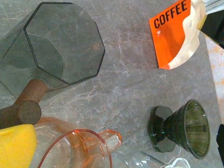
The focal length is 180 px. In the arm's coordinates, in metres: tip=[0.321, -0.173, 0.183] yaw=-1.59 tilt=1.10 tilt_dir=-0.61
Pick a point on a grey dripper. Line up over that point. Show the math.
Grey dripper: at (169, 128)
Spot straight below the gripper: (14, 136)
Error right in the image: about 0.253 m
Error up in the image: about 0.014 m
Image right, in the arm's axes = (cos(yaw), sin(yaw)) = (cos(-1.59), sin(-1.59)) = (-0.019, -1.000)
Image up, in the arm's axes = (-sin(yaw), cos(yaw)) = (1.000, -0.019)
Move = error right * image right + error up * image up = 0.253 * (-0.019, -1.000) + 0.014 * (1.000, -0.019) = (0.009, -0.253) m
Target = tip + move = (0.321, -0.173) + (0.009, -0.253) = (0.330, -0.426) m
Length of the move = sqrt(0.009^2 + (-0.253)^2) = 0.253 m
Lined up before moving (within 0.02 m)? 0.253 >= 0.02, so no
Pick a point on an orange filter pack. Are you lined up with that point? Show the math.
Orange filter pack: at (172, 32)
Spot straight below the gripper: (14, 136)
Error right in the image: about 0.258 m
Error up in the image: about 0.217 m
Image right, in the arm's axes = (cos(yaw), sin(yaw)) = (cos(-1.59), sin(-1.59)) = (-0.019, -1.000)
Image up, in the arm's axes = (-sin(yaw), cos(yaw)) = (1.000, -0.019)
Move = error right * image right + error up * image up = 0.258 * (-0.019, -1.000) + 0.217 * (1.000, -0.019) = (0.212, -0.262) m
Target = tip + move = (0.321, -0.173) + (0.212, -0.262) = (0.533, -0.435) m
Length of the move = sqrt(0.212^2 + (-0.262)^2) = 0.337 m
Lined up (within 0.02 m)? 0.337 >= 0.02, so no
